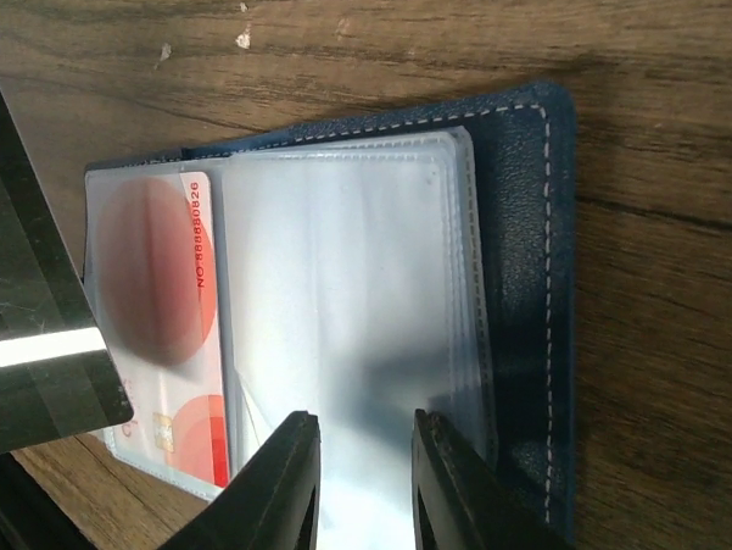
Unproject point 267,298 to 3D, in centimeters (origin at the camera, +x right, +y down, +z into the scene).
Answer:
(-2.3, 0.5, 11.0)

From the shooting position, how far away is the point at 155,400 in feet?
0.467

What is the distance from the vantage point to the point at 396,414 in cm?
9.5

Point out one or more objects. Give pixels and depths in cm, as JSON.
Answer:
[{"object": "open card holder", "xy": [520, 196], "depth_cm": 7.9}, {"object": "dark card", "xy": [33, 282], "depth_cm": 10.7}]

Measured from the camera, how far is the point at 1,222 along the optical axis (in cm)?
10.2

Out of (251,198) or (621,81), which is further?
(251,198)

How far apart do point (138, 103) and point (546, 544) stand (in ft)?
0.510

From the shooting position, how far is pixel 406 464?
0.096m

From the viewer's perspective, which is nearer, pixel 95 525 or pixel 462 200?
pixel 462 200

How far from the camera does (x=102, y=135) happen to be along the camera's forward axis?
0.159 m

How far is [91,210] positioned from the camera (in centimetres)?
14.9

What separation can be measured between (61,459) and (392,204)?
20.5 cm

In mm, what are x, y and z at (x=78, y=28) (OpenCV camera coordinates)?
(-99, -85, 160)

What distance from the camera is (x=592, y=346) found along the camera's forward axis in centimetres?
8.3

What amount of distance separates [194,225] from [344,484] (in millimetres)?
73

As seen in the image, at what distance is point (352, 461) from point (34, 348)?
7.9cm

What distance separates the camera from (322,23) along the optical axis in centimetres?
10.6

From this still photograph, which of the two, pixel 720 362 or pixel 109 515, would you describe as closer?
pixel 720 362
